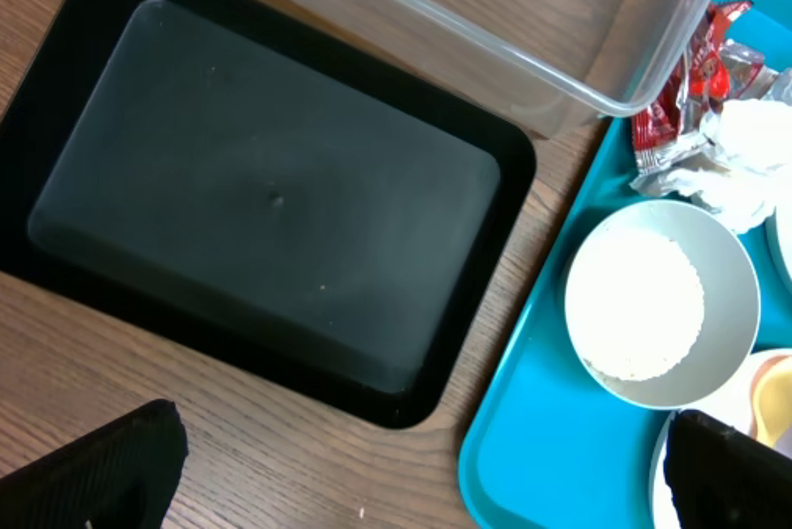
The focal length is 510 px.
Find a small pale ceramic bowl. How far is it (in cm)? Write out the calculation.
Location: (681, 222)
Edge pixels: (585, 241), (737, 368)
Span in pixels = sqrt((737 - 585)^2 + (368 - 241)^2) = 198 px
Physical span ≈ 11.5 cm
Depth = focal length * physical span / span in pixels = 510 * 11.5 / 198 = 29.6 cm
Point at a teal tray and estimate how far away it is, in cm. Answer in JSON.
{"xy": [555, 456], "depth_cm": 32.8}
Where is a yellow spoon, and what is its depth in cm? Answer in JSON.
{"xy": [778, 386], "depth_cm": 33.9}
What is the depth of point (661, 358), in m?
0.327
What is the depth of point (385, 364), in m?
0.317
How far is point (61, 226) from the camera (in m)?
0.298
